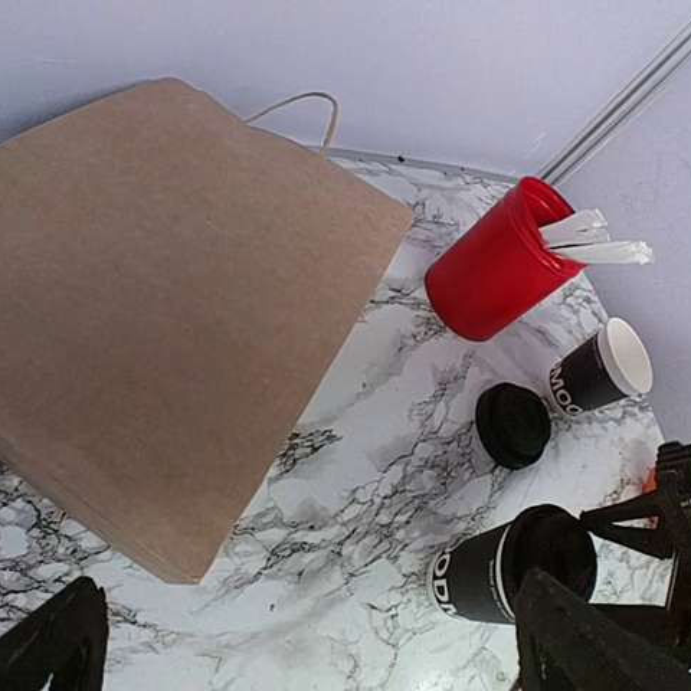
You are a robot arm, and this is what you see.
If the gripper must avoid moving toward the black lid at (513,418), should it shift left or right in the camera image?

Left.

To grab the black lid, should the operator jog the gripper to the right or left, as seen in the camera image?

Right.

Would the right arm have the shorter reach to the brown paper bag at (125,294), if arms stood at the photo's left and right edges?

No.

